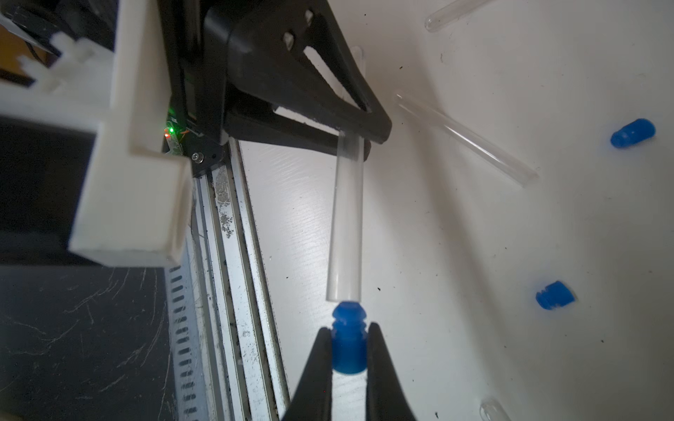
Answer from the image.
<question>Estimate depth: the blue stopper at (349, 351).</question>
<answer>Roughly 8 cm.</answer>
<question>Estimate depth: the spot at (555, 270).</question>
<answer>Roughly 20 cm.</answer>
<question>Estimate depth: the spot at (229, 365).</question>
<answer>Roughly 25 cm.</answer>
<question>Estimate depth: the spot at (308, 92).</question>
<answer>Roughly 10 cm.</answer>
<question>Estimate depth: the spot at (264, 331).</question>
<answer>Roughly 25 cm.</answer>
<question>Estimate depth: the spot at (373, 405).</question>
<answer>Roughly 6 cm.</answer>
